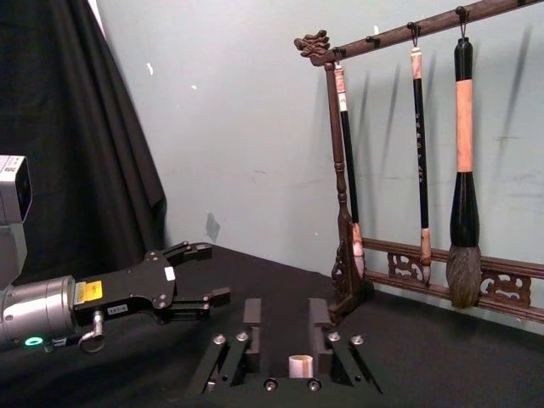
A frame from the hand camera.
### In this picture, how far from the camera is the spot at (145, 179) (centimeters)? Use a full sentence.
The estimated depth of the spot at (145, 179) from the camera is 94.7 cm.

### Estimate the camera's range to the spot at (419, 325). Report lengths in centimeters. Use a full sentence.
The range from the camera to the spot at (419, 325) is 41.2 cm.

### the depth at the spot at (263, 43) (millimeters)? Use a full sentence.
Along the camera's viewing axis, the spot at (263, 43) is 546 mm out.

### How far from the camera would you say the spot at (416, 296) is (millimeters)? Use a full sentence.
In camera coordinates, the spot at (416, 296) has a depth of 461 mm.

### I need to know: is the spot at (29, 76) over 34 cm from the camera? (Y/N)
Y

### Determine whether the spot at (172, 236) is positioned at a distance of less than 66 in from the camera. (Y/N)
Y

